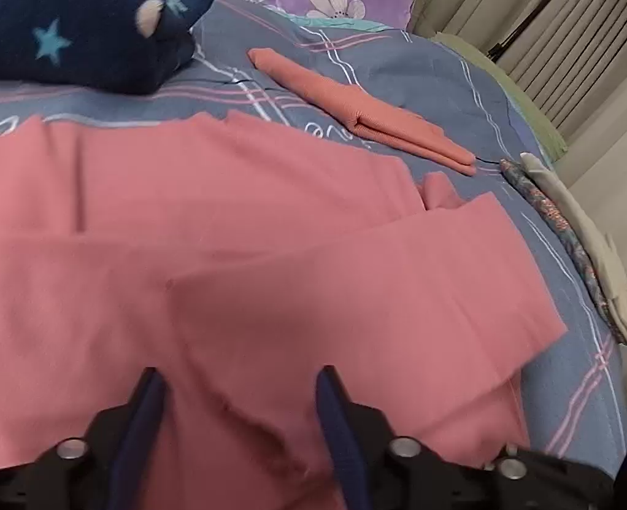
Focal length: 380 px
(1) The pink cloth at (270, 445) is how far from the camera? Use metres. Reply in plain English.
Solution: 0.116 m.
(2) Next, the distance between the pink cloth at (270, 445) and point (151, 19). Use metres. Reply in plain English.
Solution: approx 0.212 m
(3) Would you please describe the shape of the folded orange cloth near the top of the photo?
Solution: A long, narrow strip
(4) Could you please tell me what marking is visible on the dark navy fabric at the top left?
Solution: It has light blue star shapes on it.
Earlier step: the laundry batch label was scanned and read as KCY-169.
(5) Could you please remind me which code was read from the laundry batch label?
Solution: KCY-169
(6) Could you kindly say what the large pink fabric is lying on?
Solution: The large pink fabric is lying on a blue-grey bedspread.
